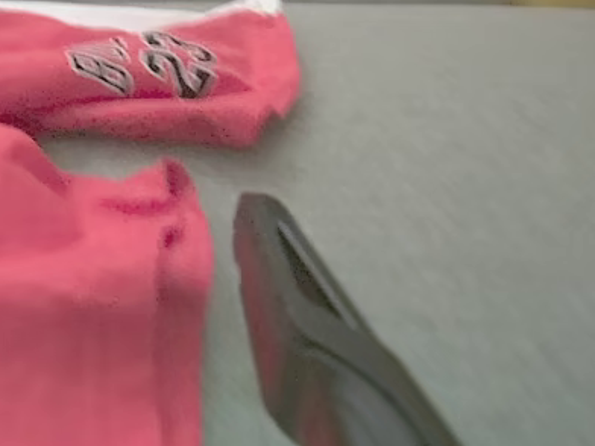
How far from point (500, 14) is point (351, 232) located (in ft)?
0.808

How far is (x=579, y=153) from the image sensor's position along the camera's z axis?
1.036 ft

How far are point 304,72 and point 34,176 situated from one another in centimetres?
15.6

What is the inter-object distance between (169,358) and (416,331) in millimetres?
73

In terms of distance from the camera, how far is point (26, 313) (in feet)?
0.579

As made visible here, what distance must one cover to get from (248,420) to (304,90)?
0.172m

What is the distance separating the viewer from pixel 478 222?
0.271 meters

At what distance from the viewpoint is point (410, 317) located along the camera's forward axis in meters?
0.231

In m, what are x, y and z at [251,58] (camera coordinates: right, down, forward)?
(-0.019, -0.070, 0.325)

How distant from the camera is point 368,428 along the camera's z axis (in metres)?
0.083

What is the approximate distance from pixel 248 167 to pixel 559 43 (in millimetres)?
208

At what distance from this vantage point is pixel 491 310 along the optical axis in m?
0.239

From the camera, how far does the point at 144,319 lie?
180 millimetres

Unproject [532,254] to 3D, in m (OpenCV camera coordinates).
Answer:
(0.069, 0.009, 0.262)

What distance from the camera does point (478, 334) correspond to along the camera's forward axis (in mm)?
230

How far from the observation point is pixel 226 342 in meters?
0.209

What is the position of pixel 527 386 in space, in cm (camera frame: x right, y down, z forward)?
(5.6, 4.1, 21.9)

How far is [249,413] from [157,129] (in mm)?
116
